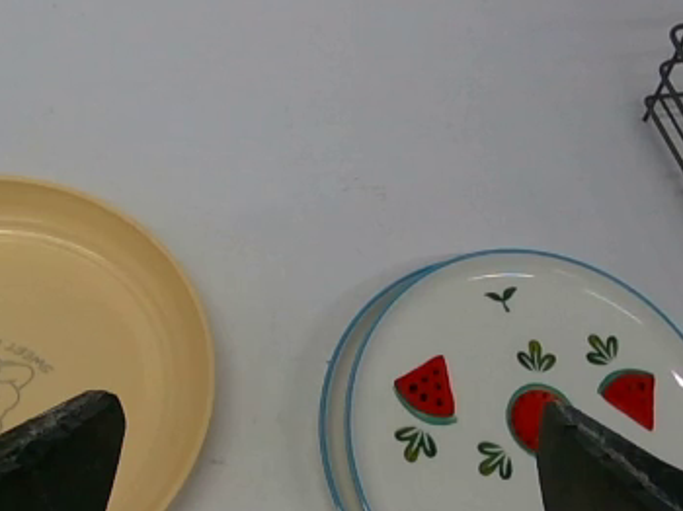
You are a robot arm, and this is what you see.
Prompt: If the fruit-marked plate @ (496,334) were slid sideways to the farther side edge of the photo, which edge would it reach, left or right? Return JSON.
Response: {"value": "left"}

Prompt: Because of the fruit-marked plate @ (496,334), which side of the frame is the safe lane, left or right? Return JSON.
Response: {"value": "left"}

